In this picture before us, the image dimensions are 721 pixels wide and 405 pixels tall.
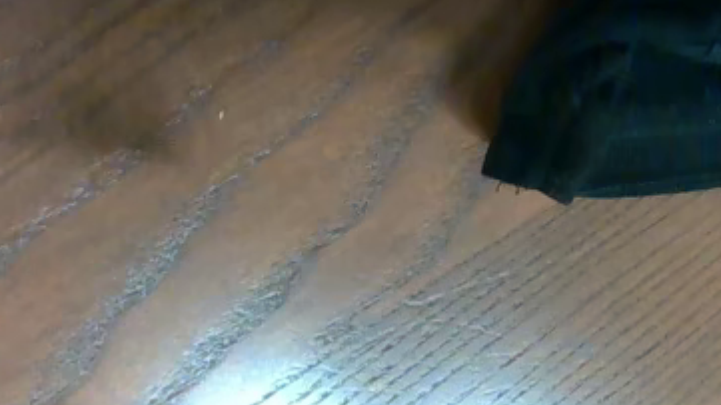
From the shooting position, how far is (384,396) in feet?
0.559

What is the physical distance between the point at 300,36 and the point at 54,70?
5.4 centimetres

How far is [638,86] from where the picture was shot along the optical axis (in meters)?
0.143

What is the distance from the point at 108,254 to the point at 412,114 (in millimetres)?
79

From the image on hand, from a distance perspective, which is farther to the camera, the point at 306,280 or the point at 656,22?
the point at 306,280

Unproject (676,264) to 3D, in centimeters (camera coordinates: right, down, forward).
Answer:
(8.8, 1.7, 17.0)

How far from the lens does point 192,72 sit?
15.5 centimetres

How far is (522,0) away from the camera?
0.517 feet

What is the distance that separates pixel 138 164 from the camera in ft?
0.518

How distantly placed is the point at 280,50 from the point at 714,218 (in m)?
0.123

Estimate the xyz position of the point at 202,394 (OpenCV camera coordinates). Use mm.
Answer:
(-39, 49, 167)

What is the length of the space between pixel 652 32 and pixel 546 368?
91 mm

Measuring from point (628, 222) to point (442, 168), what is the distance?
5.3 centimetres

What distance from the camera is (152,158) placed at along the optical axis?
0.158m

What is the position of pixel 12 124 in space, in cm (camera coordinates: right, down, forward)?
(-7.6, -1.7, 15.5)

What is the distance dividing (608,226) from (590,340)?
1.27 inches

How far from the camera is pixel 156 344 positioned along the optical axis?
16.5 cm

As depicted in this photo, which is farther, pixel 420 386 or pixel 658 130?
pixel 420 386

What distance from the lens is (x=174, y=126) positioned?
0.515ft

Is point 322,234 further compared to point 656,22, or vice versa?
point 322,234

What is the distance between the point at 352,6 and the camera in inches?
6.12
